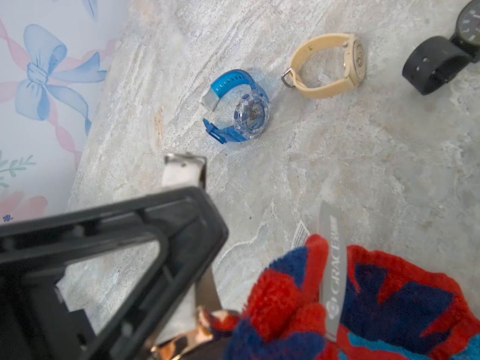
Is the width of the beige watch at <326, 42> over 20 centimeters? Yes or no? No.
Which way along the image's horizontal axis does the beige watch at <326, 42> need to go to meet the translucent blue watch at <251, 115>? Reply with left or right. left
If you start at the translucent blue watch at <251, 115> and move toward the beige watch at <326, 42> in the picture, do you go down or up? up
